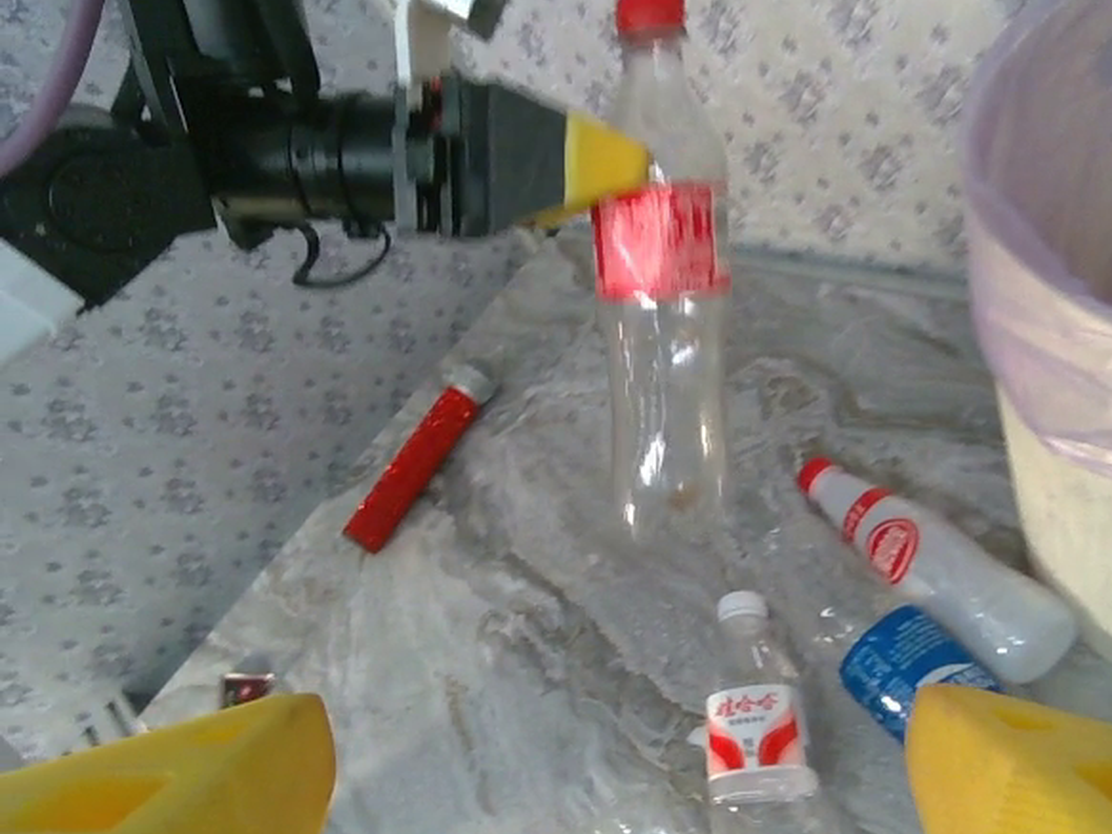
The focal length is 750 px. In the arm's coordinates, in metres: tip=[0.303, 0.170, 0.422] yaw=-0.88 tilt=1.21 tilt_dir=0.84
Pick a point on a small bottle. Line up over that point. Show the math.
Small bottle: at (754, 729)
Going straight down, the gripper lands: below the picture
Offset right in the picture ≈ -0.056 m
Offset up in the picture ≈ 0.125 m
Picture right, in the arm's axes = (cos(yaw), sin(yaw)) = (cos(-0.88), sin(-0.88)) = (0.637, -0.771)
Picture up, in the arm's axes = (-sin(yaw), cos(yaw)) = (0.771, 0.637)
Move = offset right · picture right + offset up · picture up = -0.056 · (0.637, -0.771) + 0.125 · (0.771, 0.637) = (0.061, 0.123) m
Goal = tip + move = (0.303, 0.170) + (0.061, 0.123) = (0.364, 0.293) m
Length of the move = √(0.061² + 0.123²) = 0.137 m
Lined up before the move (within 0.02 m)? 0.137 ≥ 0.02, so no
